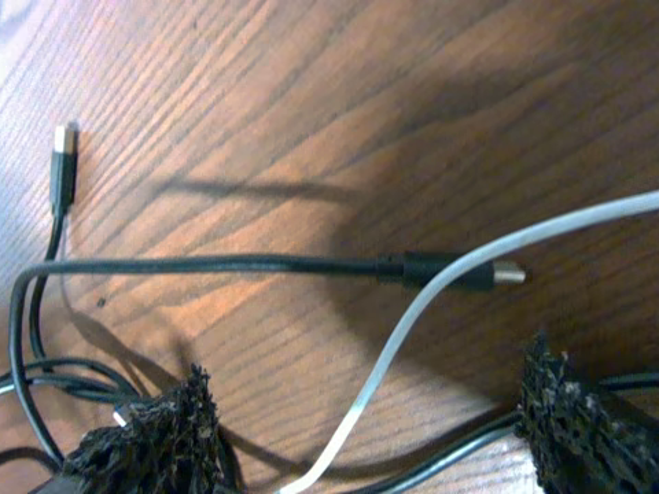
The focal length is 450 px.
> For the log: distance between the spot at (124, 342) and the spot at (637, 177), in cm? Round it. Digits only.
21
> What is the depth separation between the spot at (637, 177) and the spot at (73, 443), the farther of the two, in cm? Round it. Digits only.
16
> Camera distance of the spot at (628, 299), in cm? Round it. Digits only.
9
> Looking at this photo, what's the depth of the spot at (527, 438), in cm? Round it. Digits only.
8
> If you measured from the camera, how much farther would the spot at (166, 135) be than the spot at (299, 409), in cm? Round it. Digits only.
4
> need distance the spot at (628, 299) to the spot at (73, 443)
I need it in cm. Round it. Digits only.
27
> Camera-to-spot at (124, 342) range, in cm? Round it. Digits only.
21
> How far apart are the spot at (166, 135) and the spot at (299, 409) in real space, point to point, in cm? Round it. Digits only.
12
